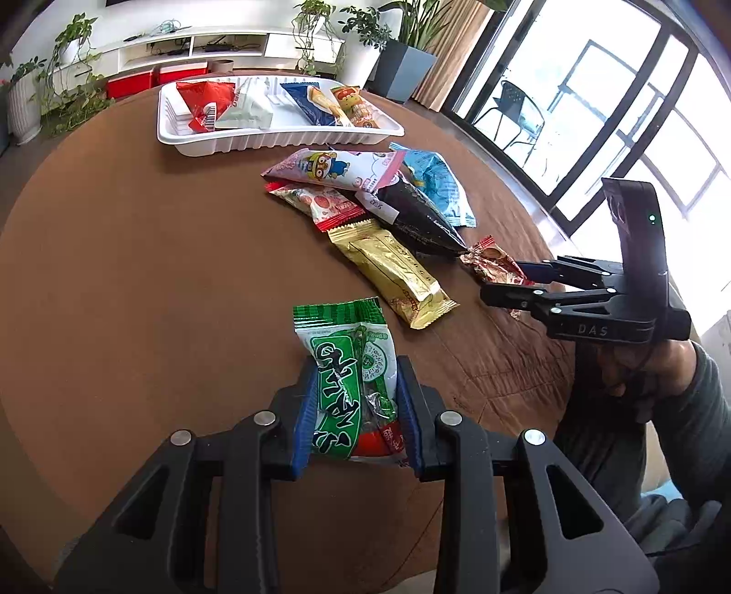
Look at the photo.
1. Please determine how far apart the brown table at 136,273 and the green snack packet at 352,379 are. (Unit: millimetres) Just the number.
153
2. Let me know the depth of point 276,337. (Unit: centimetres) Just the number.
15.5
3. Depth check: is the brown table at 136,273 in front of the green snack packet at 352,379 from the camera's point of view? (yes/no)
No
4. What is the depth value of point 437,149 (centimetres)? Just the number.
41.1
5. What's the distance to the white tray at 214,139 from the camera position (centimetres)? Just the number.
21.0
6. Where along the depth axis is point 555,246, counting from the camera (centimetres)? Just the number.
173.3
